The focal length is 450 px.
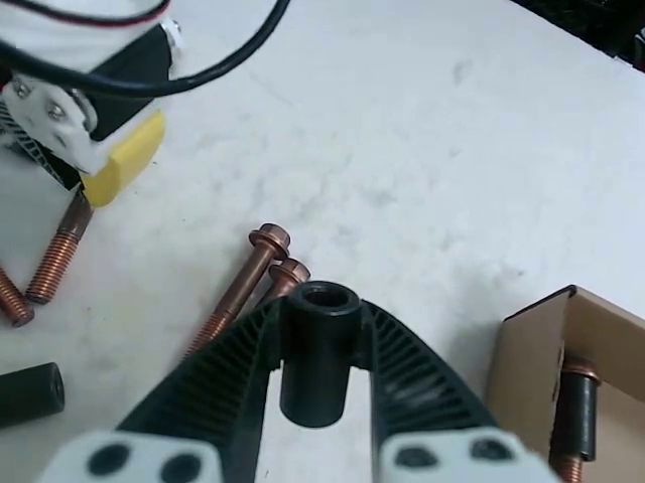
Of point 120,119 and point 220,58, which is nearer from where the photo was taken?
point 120,119

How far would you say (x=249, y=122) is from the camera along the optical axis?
24.9cm

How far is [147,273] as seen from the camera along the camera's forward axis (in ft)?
0.648

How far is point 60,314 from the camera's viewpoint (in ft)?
0.593

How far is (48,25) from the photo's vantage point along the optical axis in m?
0.111

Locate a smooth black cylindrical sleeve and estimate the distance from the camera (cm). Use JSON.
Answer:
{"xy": [317, 352], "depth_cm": 12.5}

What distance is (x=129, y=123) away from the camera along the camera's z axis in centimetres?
13.9

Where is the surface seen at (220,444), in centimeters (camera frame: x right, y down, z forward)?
(-1.9, 3.5, 8.0)

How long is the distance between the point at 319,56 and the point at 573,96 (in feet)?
0.670

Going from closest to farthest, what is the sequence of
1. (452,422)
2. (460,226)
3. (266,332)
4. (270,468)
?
1. (452,422)
2. (266,332)
3. (270,468)
4. (460,226)

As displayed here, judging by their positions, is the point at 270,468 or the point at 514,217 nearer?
the point at 270,468

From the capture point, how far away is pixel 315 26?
0.989ft

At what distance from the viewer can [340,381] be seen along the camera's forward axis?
131 millimetres

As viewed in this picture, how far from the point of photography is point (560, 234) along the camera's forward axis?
10.95 inches

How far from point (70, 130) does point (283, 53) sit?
183mm

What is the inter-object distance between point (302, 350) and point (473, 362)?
4.96 inches

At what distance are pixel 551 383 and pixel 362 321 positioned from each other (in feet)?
0.299

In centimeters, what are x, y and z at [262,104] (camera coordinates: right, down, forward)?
(-3.9, -7.8, 25.8)
